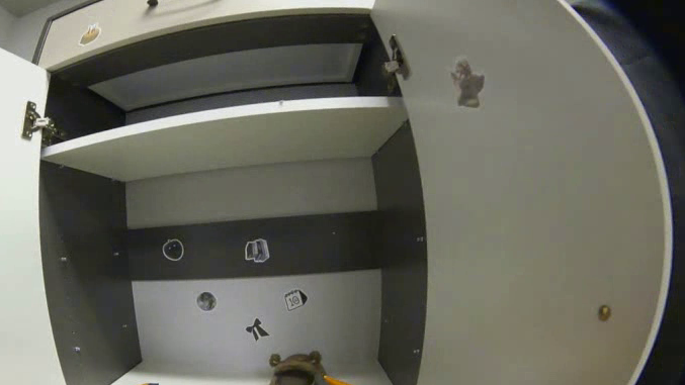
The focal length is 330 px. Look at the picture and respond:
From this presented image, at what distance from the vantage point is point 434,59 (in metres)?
0.268

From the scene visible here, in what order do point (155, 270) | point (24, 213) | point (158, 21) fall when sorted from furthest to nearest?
point (155, 270) > point (158, 21) > point (24, 213)

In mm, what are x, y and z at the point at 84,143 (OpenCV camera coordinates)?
(-316, -87, 313)

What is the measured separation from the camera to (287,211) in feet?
2.011

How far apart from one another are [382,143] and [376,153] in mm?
55

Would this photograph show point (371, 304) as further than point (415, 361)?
Yes

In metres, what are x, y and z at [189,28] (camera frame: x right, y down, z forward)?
(-0.171, -0.256, 0.344)

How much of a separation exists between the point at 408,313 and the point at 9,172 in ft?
1.851

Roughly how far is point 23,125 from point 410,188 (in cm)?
51.0

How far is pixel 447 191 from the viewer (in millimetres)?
303

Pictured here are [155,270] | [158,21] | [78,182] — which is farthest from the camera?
[155,270]

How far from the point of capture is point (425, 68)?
292 millimetres

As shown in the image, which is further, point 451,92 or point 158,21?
point 158,21

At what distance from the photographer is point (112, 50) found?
0.326 meters

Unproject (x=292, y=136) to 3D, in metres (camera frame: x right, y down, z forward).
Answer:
(-0.066, -0.090, 0.451)

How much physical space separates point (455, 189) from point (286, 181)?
1.316ft

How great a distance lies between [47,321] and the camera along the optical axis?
0.245 m

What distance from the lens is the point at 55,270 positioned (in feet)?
0.962

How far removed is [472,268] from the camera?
0.255 meters

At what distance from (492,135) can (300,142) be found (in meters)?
0.328

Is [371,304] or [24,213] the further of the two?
[371,304]

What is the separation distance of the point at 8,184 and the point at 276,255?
0.475m

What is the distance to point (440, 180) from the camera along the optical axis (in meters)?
0.315
